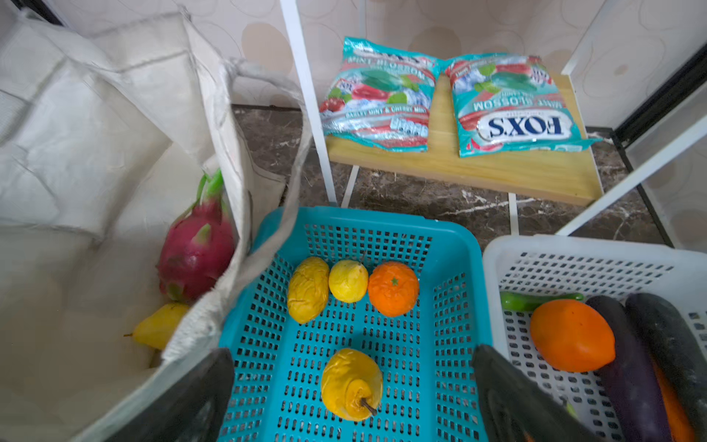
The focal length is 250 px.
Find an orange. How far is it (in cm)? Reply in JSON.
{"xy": [394, 286], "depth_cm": 31.2}
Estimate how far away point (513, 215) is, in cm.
41.8
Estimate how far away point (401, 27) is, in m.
0.446
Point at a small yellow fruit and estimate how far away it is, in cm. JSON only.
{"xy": [347, 277], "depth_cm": 31.7}
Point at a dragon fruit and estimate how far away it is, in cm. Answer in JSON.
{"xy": [200, 244], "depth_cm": 32.4}
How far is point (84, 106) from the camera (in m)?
0.253
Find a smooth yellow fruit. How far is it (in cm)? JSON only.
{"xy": [352, 378], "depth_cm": 25.2}
